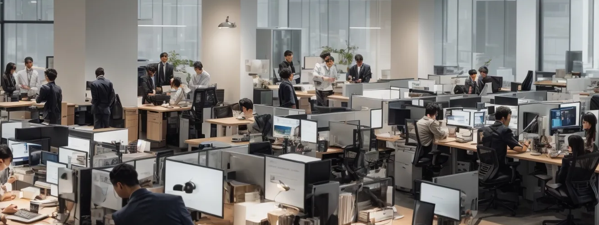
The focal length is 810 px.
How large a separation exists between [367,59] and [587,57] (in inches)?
272

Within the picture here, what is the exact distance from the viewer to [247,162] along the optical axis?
6281mm

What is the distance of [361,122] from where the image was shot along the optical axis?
10842 mm

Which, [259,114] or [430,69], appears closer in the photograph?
[259,114]

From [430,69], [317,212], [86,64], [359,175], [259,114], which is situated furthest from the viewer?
[430,69]

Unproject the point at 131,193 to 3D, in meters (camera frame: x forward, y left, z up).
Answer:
(5.26, 1.08, -0.52)

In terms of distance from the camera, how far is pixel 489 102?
11925 millimetres

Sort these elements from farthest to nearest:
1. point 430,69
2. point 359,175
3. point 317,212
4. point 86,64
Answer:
point 430,69 > point 86,64 > point 359,175 > point 317,212

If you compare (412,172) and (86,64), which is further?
(86,64)

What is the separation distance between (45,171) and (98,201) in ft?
4.34

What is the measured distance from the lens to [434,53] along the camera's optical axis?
20998mm

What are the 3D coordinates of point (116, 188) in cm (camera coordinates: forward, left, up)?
(530, 118, -49)

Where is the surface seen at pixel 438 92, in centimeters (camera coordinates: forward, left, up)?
(1492, -259, 37)

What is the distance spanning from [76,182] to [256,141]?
422 cm

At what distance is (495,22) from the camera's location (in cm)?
2150

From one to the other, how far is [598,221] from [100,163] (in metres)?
5.15

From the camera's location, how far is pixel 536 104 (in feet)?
34.3

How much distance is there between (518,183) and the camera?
9.32 meters

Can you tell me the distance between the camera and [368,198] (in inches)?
243

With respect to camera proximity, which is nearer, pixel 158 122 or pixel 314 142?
pixel 314 142

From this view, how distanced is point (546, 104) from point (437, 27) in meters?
12.7

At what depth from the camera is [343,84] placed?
50.6 ft

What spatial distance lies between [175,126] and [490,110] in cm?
562
